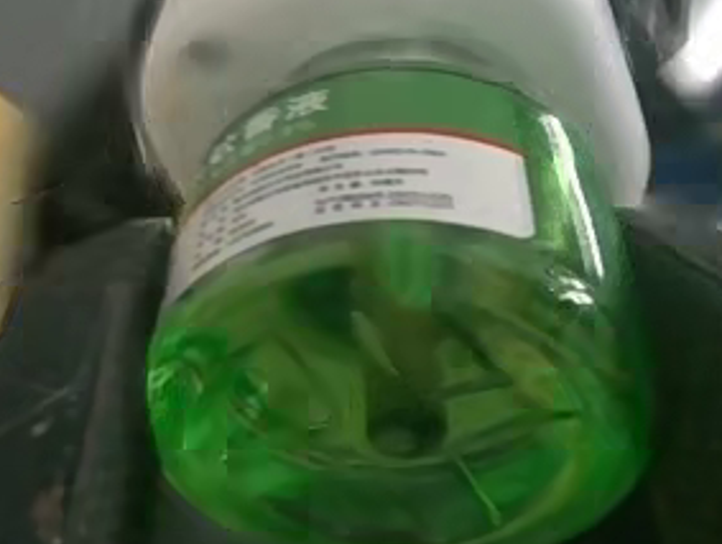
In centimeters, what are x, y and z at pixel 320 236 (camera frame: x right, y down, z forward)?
(-0.3, -0.3, 7.3)

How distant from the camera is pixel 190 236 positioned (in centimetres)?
8.5

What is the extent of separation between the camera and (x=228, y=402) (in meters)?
0.082

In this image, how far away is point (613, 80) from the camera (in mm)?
102

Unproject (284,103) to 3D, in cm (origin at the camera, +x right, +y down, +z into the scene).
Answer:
(-0.7, -1.5, 8.7)

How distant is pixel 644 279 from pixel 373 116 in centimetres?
2.6

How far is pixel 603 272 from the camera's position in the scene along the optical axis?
8.1 cm

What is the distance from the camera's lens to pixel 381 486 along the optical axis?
87 mm

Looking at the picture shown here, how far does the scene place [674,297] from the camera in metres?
0.081

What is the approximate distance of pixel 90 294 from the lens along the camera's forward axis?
0.261 ft

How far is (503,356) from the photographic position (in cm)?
7.9

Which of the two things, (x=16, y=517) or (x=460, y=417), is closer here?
(x=16, y=517)

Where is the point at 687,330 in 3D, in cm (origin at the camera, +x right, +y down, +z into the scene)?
(2.5, 0.4, 7.9)

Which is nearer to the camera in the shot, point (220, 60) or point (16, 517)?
point (16, 517)

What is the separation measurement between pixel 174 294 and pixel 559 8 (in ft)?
0.148

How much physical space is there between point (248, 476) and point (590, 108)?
0.049 meters

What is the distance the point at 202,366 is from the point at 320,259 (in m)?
0.014

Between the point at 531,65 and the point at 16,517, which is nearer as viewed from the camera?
the point at 16,517

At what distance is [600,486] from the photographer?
86 mm
